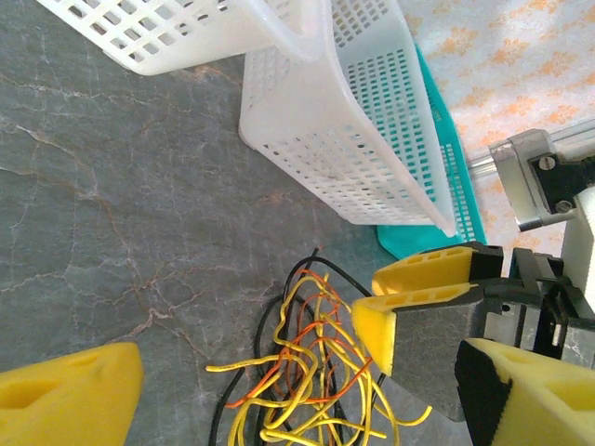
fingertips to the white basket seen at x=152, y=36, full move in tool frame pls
left 7.2 cm, up 7.7 cm, forward 12.8 cm
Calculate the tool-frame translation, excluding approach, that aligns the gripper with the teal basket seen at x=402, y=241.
right 12.9 cm, down 14.5 cm
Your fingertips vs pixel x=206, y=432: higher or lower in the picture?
higher
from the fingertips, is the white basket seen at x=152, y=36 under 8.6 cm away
no
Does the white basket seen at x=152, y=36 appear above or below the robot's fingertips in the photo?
above
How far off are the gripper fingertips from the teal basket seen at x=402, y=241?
~38.4 cm
